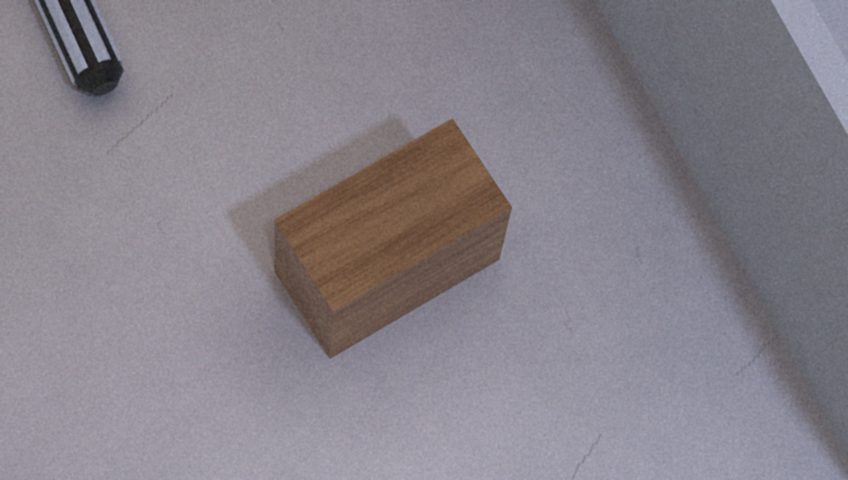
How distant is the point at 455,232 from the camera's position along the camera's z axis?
2.247 ft

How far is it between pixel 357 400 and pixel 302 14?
0.110 metres

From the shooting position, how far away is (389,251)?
683mm

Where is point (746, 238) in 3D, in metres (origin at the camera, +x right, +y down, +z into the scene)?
(0.084, 0.000, 0.716)

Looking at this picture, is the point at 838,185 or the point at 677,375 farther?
the point at 677,375

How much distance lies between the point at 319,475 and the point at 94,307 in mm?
74

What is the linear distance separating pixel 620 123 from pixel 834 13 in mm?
68

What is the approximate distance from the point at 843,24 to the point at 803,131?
0.118 meters

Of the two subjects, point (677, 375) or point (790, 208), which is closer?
point (790, 208)

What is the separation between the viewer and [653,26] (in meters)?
0.714

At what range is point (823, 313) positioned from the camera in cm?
68.3

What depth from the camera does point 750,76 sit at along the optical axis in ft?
2.163

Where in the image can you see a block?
(390, 237)

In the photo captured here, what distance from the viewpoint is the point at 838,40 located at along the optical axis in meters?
0.750

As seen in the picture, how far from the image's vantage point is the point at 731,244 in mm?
731

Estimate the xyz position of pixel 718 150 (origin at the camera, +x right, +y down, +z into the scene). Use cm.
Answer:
(7.6, -2.3, 70.7)

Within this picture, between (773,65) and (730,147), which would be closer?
(773,65)

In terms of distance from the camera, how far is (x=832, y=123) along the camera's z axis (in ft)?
2.036
